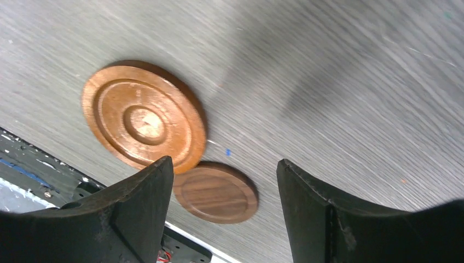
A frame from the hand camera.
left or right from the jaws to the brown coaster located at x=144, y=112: left
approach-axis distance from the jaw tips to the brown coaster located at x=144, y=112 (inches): 2.2
